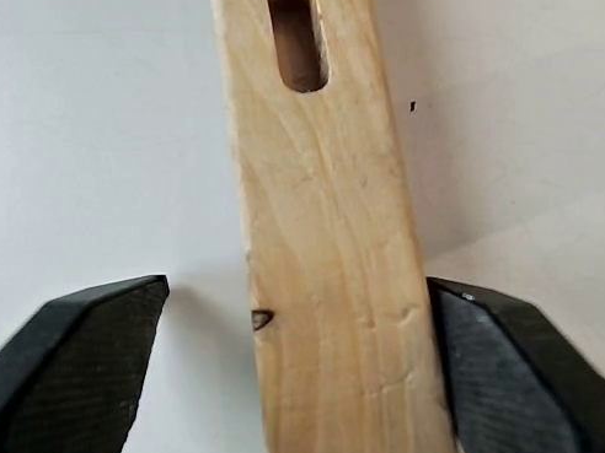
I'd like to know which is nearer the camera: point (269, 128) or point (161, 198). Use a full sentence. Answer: From the camera's viewpoint, the closer of point (269, 128) and point (161, 198) is point (269, 128).
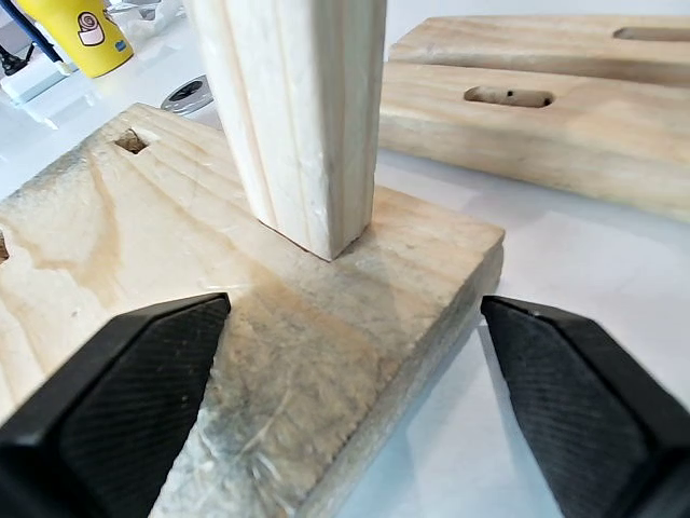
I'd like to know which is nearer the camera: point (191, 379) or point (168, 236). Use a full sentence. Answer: From the camera's viewpoint, the closer of point (191, 379) and point (168, 236) is point (191, 379).
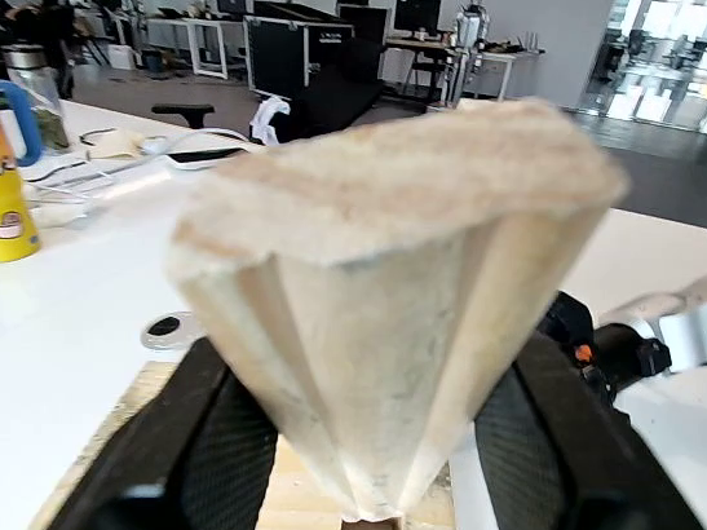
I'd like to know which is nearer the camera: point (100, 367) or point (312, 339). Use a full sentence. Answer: From the camera's viewpoint, the closer of point (100, 367) and point (312, 339) is point (312, 339).
